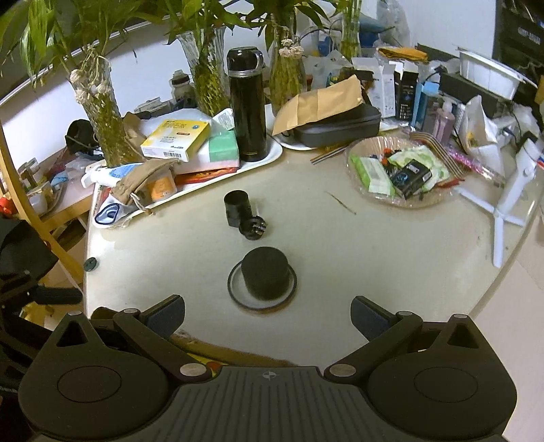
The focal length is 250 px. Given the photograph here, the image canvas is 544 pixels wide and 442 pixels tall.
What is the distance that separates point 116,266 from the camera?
14.61 inches

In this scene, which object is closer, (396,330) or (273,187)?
(396,330)

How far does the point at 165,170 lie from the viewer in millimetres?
423

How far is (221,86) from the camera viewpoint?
1.655 feet

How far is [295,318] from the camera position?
0.301 meters

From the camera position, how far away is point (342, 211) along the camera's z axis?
0.413 meters

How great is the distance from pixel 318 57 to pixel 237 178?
80.6cm

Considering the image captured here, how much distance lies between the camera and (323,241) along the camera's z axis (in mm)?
376

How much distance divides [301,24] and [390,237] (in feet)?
3.590

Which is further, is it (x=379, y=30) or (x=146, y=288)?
(x=379, y=30)

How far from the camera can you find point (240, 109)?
0.443m

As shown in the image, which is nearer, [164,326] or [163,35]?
[164,326]

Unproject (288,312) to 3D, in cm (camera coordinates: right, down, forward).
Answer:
(2.3, 9.4, 30.7)

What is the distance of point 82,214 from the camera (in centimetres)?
70.5

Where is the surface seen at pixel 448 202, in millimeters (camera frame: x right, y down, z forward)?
(352, -66, 409)

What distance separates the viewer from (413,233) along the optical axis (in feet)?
1.214

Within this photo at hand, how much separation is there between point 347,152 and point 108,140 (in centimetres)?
53.0

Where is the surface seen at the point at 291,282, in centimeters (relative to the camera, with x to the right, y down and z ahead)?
(2.9, 5.9, 32.4)

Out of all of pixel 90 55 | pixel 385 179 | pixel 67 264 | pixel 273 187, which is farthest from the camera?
pixel 67 264

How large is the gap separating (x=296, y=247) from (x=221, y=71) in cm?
42.8

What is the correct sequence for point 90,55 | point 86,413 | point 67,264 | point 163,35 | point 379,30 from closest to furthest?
point 86,413 < point 90,55 < point 67,264 < point 163,35 < point 379,30

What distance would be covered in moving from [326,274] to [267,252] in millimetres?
89

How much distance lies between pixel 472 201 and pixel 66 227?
4.101ft
